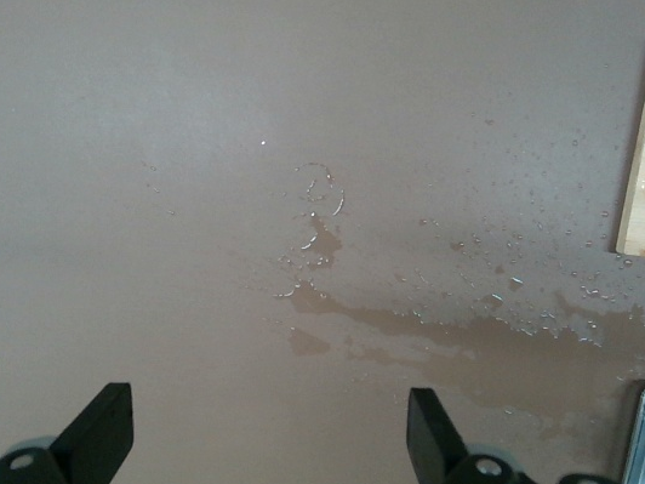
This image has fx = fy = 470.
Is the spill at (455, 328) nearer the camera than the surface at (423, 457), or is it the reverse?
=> the surface at (423, 457)
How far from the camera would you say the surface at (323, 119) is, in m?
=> approx. 0.540 m
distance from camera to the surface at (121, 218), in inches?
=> approx. 21.9 in
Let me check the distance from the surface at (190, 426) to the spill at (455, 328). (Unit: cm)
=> approx. 35.4 cm
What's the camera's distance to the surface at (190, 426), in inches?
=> approx. 23.4 in
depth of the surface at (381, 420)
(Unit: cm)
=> approx. 59.1 cm
